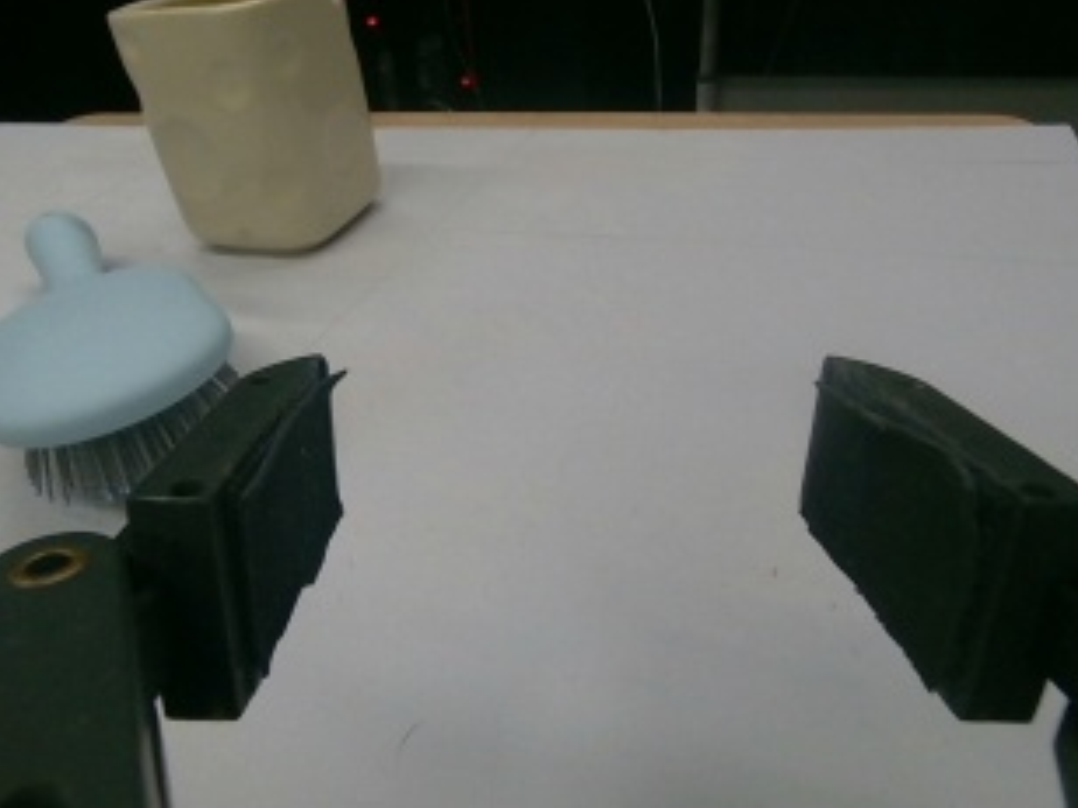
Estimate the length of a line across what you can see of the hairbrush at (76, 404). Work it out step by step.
Real size ≈ 7.9 cm
Opposite edges: (33, 485), (151, 266)
Size in the image = √((151 - 33)² + (485 - 266)²) = 249 px
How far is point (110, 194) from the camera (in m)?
0.461
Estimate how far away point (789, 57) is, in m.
1.491
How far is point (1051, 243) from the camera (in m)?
0.282
